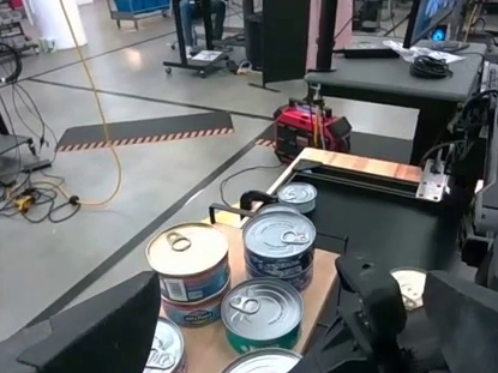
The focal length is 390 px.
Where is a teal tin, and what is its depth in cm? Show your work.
Location: (262, 305)
Endpoints: (221, 318), (302, 310)
Apparent size = sqrt((302 - 221)**2 + (318 - 310)**2) = 81 px
True size ~ 8.4 cm
Depth = focal length * true size / apparent size = 390 * 8.4 / 81 = 40.4 cm
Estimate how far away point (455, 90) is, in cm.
100.1
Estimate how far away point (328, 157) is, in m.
1.024
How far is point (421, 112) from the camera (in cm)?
104.0
